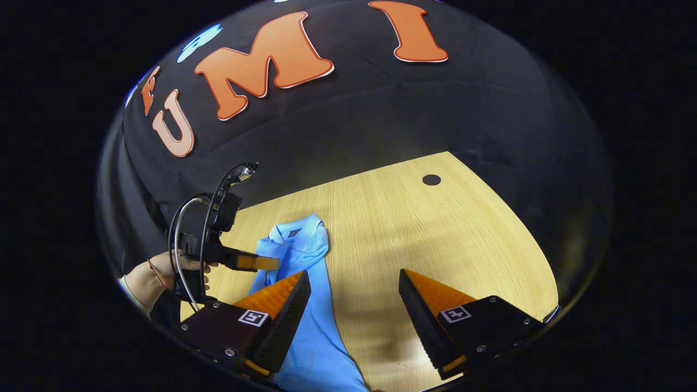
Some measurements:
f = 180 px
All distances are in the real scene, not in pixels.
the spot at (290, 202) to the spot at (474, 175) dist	59 centimeters
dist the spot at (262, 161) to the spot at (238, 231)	31 centimeters
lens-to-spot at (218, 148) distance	43 centimeters
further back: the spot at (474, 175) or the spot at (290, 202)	The spot at (290, 202)
